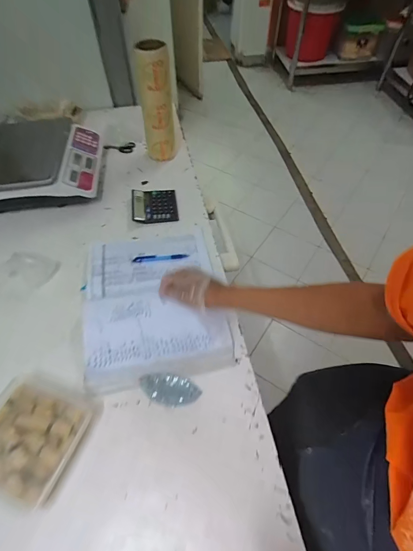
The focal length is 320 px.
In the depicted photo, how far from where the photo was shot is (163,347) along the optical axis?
0.638 metres

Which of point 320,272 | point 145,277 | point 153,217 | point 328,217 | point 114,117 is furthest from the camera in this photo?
point 328,217

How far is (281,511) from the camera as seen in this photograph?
500 mm

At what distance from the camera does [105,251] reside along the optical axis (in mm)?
789

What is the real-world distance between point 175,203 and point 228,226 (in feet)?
3.485

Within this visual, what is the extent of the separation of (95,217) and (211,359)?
0.512 metres

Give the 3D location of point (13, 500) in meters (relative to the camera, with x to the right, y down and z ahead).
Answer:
(-0.300, 0.349, 0.491)

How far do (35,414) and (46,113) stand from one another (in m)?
1.049

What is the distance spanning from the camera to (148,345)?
0.638 meters

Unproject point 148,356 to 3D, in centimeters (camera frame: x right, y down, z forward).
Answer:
(-11.6, 16.1, 63.2)

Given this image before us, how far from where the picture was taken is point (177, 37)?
7.470 ft

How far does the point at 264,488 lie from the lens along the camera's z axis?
51.9 cm

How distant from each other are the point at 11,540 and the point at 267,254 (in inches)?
65.28

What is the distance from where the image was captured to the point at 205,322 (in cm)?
66.8

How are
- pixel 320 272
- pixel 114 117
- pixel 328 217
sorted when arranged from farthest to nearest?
pixel 328 217 → pixel 320 272 → pixel 114 117

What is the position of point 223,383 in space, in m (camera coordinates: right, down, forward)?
(0.032, 0.210, 0.615)

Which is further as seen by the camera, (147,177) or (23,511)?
(147,177)

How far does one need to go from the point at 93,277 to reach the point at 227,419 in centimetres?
43.0

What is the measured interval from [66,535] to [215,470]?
0.795 ft

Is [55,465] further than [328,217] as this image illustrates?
No

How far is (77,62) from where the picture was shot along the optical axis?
3.480 ft

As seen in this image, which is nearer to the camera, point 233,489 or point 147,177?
point 233,489

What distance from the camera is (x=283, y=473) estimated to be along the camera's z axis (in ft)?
1.734
